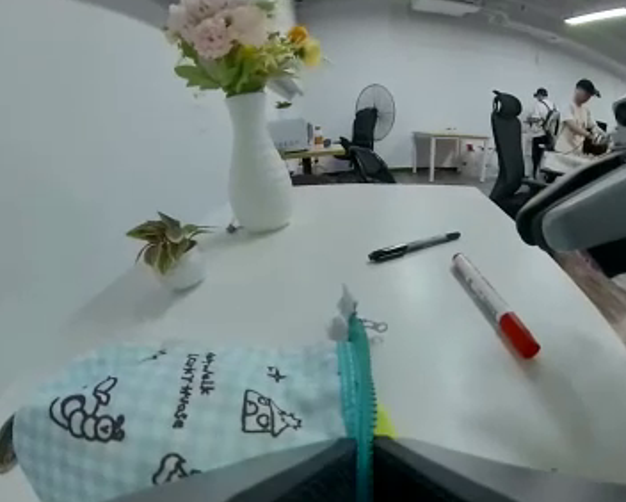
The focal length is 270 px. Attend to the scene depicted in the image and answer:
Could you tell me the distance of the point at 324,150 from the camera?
7.075ft

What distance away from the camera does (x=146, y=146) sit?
72.7 cm

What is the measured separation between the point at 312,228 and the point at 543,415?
1.221 feet

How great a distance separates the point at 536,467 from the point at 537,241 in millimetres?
124

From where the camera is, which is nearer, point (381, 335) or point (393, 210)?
point (381, 335)

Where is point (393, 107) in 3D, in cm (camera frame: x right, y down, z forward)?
(122.8, -238.7, 416.2)

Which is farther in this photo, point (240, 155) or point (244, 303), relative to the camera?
point (240, 155)

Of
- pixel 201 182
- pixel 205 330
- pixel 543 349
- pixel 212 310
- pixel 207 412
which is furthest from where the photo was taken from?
pixel 201 182

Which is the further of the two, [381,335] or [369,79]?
[369,79]

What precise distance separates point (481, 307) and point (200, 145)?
116.4 cm

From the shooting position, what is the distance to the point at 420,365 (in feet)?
0.52

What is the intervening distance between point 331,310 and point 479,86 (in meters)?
5.51

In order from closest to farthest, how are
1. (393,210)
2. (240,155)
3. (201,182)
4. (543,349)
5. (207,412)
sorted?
(207,412)
(543,349)
(240,155)
(393,210)
(201,182)

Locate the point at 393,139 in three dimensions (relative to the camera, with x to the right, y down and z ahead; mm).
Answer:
(1340, -1982, 4527)

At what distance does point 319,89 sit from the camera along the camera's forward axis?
439.6 cm

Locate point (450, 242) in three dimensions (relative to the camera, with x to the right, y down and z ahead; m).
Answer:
(0.178, -0.016, 0.325)

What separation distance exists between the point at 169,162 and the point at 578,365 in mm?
1035

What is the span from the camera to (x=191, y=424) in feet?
0.36

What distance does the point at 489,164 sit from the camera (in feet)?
13.03

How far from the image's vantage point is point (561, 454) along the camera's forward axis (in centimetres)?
7.8

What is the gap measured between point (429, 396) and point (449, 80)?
536.9 cm

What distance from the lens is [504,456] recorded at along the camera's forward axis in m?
0.09

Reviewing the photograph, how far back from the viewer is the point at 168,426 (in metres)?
0.11
